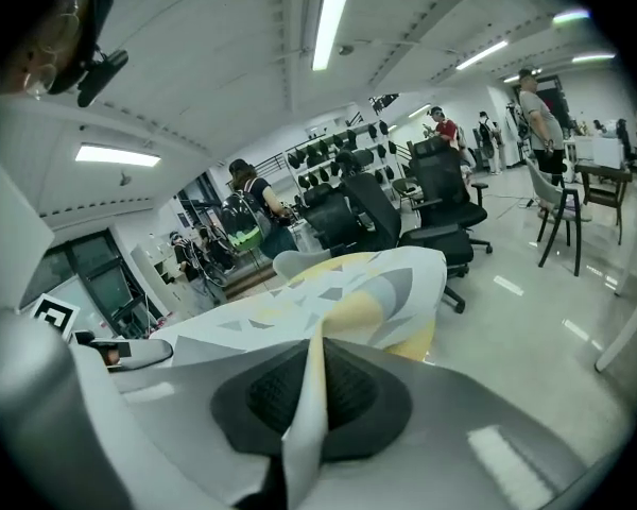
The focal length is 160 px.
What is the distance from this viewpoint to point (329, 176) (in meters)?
2.65

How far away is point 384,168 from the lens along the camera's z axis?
2682mm

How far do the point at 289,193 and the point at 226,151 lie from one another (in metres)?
5.56

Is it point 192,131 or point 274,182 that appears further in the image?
point 274,182

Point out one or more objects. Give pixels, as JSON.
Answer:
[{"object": "tablecloth", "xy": [337, 290]}]

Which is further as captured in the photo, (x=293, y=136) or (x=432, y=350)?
(x=293, y=136)

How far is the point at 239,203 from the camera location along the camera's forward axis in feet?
3.60

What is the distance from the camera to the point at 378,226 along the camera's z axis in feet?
2.96

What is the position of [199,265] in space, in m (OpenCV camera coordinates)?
(-1.950, 0.154, 2.258)

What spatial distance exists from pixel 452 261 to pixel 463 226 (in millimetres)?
521

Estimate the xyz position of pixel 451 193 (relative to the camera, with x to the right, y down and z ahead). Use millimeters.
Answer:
(1281, -595, 1249)

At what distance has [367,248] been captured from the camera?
4.434ft

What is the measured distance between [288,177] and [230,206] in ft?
26.40

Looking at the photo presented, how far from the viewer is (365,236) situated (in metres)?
1.60

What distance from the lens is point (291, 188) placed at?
8.28 metres

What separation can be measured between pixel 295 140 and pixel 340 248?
8838 millimetres

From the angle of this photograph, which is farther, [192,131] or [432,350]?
[192,131]

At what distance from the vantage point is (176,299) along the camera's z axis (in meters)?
2.26
